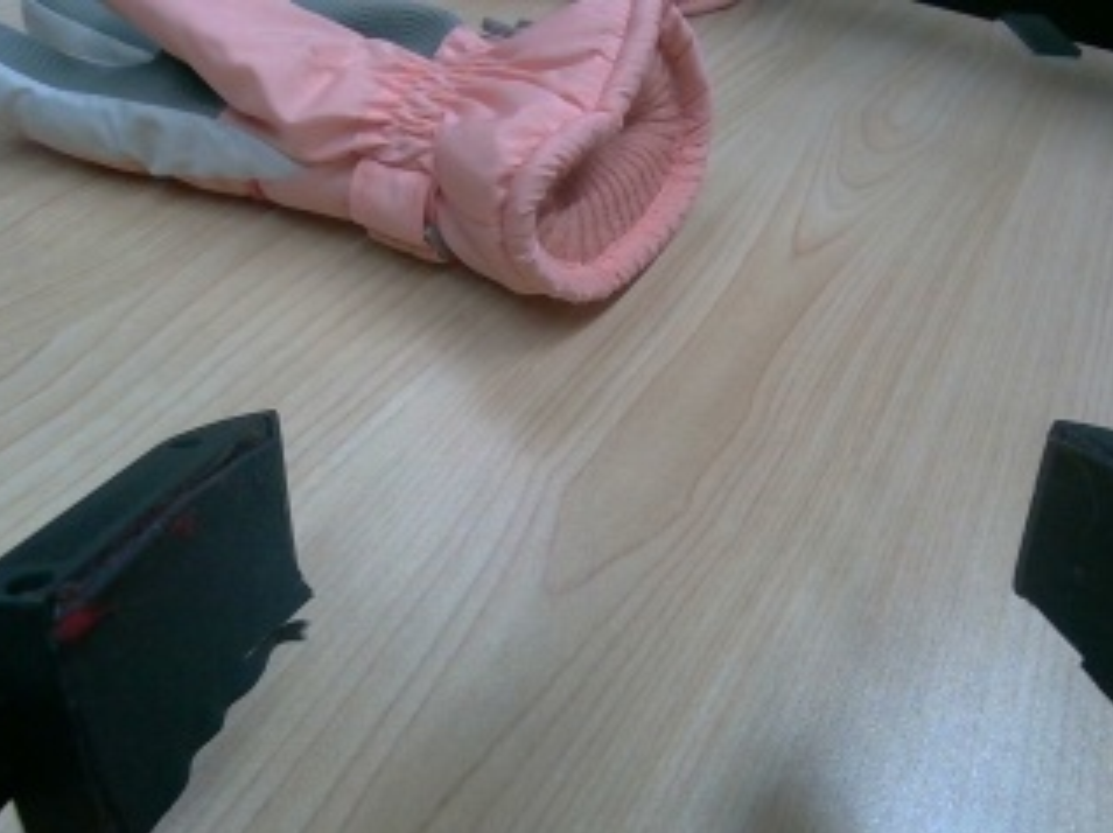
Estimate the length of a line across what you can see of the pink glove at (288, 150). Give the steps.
True size ≈ 18.1 cm
Edge pixels: (57, 150), (705, 150)
Size in the image = 705 - 57 = 648 px
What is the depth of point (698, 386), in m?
0.17
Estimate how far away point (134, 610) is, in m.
0.06
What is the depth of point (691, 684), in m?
0.13
